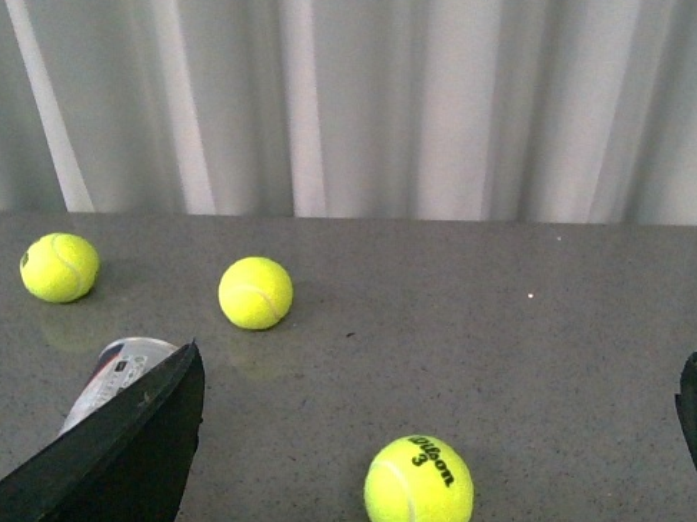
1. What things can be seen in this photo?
Tennis balls, a silvery can, a speckled grey surface, a pale curtain, dark gripper fingers
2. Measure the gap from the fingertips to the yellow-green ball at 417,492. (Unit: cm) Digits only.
24.3
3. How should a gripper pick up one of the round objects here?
Grip it around the middle, firmly enough that it can't roll away
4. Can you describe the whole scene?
Three yellow-green tennis balls sit spread out on a speckled grey surface, with a silvery can lying at the left, partly hidden by a dark gripper finger. A pale grey curtain hangs in folds behind the surface. The edge of another dark finger shows at the right.
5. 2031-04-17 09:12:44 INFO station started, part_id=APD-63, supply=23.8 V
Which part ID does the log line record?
APD-63
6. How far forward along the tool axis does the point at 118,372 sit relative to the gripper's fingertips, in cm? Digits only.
21.4
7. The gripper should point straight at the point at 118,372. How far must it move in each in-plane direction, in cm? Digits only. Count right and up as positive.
-19.2, -20.6
